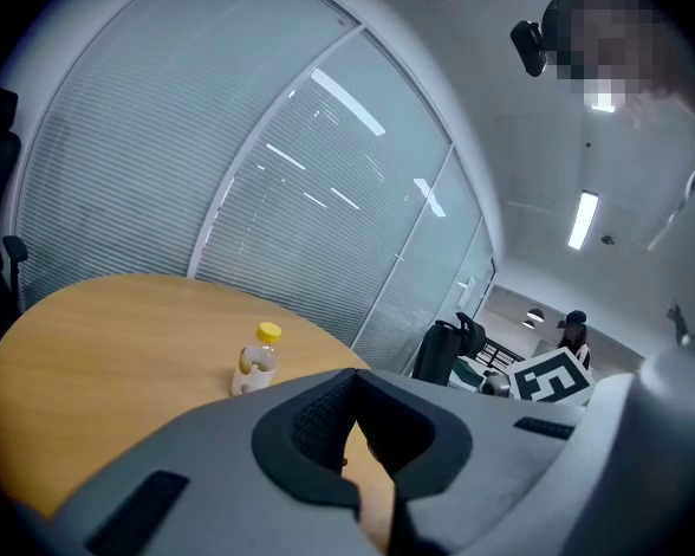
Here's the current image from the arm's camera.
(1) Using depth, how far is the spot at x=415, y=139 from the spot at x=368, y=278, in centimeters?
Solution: About 103.9 cm.
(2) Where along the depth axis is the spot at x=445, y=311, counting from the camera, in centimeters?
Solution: The spot at x=445, y=311 sits about 214.3 cm away.
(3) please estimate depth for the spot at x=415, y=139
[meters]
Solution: Maybe 1.004 m.
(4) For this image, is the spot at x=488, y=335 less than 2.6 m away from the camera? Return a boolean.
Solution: false
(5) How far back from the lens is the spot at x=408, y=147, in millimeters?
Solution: Roughly 1004 mm.
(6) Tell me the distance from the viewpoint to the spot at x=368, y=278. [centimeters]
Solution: Maybe 121.4 cm.
